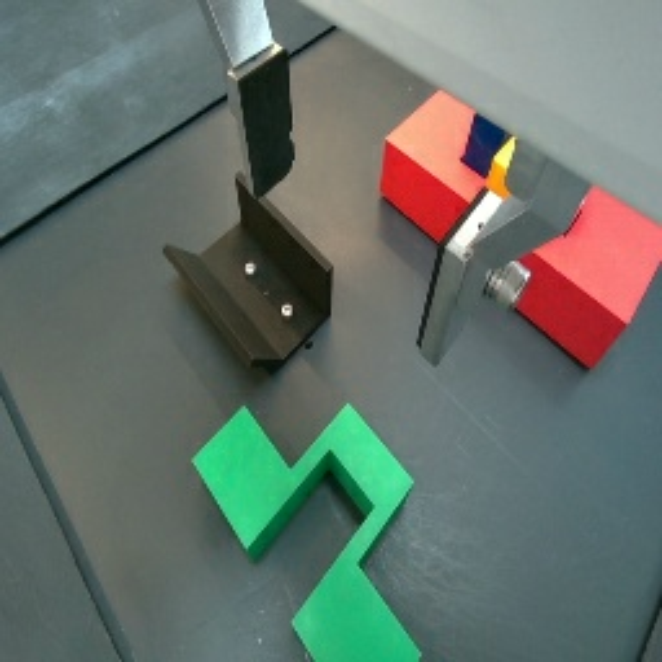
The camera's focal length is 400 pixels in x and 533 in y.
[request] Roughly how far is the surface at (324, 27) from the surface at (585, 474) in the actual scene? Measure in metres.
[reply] ~0.516 metres
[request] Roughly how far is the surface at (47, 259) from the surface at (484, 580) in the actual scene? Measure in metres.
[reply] ~0.431 metres
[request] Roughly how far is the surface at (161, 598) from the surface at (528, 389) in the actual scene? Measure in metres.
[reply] ~0.299 metres
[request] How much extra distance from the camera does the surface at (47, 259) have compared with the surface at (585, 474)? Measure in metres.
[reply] ~0.088 metres
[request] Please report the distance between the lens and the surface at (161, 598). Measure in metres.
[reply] ~0.262 metres
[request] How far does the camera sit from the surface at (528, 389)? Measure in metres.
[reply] ~0.330 metres
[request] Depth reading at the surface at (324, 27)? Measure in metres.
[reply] ~0.561 metres
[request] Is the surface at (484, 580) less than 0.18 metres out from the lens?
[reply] no
